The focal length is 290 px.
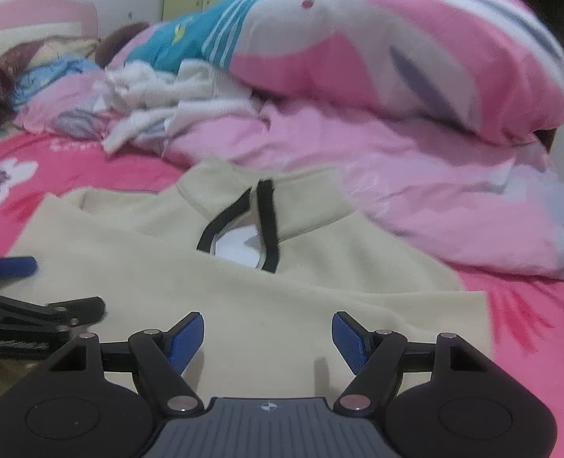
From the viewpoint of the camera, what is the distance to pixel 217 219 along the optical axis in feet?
0.950

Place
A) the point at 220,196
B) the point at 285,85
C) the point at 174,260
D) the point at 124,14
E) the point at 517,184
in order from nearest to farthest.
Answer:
the point at 174,260
the point at 220,196
the point at 517,184
the point at 285,85
the point at 124,14

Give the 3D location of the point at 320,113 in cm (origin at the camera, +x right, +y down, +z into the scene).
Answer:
(6.6, -19.6, 47.6)

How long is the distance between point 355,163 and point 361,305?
211 millimetres

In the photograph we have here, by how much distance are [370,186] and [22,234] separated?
39.6 centimetres

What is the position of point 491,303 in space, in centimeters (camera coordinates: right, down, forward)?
(22.7, 7.6, 25.4)

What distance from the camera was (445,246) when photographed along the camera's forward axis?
0.297 metres

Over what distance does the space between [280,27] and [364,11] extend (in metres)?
0.147

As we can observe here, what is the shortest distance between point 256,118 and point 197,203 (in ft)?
0.814

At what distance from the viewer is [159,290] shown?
0.210 metres

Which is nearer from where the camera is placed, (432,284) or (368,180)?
(432,284)

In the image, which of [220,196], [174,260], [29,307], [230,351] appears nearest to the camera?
[29,307]

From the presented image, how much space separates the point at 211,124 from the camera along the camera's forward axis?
1.362ft

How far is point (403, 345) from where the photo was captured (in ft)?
0.272

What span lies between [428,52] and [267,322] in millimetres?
409

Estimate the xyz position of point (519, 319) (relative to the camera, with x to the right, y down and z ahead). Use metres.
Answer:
(0.262, 0.093, 0.236)

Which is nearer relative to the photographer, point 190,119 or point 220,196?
point 220,196

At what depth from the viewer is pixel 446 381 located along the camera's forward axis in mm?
58

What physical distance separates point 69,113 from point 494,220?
81.5cm

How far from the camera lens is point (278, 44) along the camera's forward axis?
44.1 centimetres

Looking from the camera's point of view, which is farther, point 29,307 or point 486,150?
point 486,150

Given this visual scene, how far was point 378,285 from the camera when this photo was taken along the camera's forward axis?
24.0cm

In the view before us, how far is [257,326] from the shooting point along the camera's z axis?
196 millimetres
